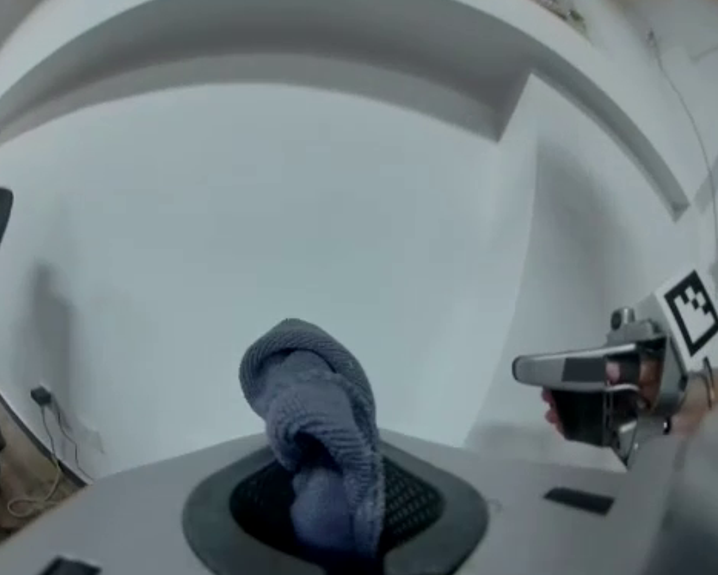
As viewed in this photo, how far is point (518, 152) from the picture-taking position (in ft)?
1.256

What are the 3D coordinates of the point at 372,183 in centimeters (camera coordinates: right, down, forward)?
(2.7, -18.5, 40.3)

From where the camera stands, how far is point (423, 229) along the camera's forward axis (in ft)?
1.347

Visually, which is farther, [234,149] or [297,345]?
[234,149]

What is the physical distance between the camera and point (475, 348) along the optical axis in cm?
41.8

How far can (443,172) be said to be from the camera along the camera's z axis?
41.2cm

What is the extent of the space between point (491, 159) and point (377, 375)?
48.2cm

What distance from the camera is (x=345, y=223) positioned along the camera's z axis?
401 mm

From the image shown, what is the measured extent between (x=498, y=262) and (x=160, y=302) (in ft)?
2.199

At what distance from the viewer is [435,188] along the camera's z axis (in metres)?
0.411

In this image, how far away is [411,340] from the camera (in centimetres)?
41.3

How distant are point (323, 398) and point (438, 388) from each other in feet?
1.369

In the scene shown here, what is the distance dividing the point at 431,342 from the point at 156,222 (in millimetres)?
599

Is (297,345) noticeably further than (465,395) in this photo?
No

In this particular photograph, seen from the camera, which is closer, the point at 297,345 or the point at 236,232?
the point at 297,345

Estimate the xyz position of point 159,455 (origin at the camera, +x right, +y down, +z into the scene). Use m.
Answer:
(-0.488, 0.412, 0.359)

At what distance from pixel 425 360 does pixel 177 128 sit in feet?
2.313

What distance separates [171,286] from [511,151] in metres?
0.737

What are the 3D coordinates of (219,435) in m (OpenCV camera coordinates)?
(-0.294, 0.315, 0.381)

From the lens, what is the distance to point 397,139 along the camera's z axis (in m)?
0.404

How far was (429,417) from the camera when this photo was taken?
41.4 centimetres
